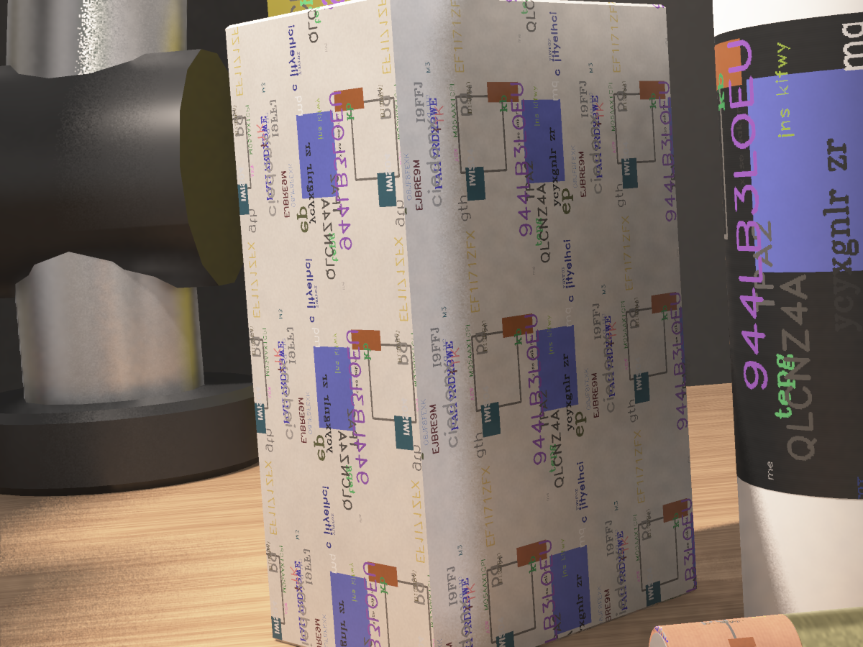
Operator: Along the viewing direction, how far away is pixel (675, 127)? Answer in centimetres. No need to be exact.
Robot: 113 centimeters.
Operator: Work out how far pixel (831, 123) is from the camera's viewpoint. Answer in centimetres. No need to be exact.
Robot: 36 centimeters.
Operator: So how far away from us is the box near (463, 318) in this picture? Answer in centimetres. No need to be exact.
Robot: 38 centimeters.
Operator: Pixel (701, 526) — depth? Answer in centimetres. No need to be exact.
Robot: 52 centimeters.
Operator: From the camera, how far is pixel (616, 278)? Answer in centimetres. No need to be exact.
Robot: 42 centimeters.
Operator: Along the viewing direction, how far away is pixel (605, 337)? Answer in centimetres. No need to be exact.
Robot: 41 centimeters.
